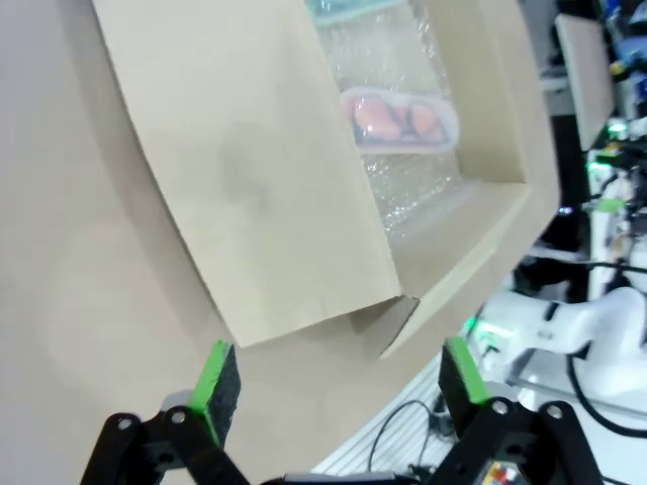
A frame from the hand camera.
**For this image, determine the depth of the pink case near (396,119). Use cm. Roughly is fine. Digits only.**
34

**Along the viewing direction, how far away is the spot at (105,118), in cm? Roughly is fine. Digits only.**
22

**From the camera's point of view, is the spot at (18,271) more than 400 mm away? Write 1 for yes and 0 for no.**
0

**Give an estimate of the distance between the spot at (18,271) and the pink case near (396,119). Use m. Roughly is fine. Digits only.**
0.35

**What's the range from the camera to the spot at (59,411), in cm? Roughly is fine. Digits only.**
21

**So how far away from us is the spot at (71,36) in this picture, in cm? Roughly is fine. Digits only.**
19

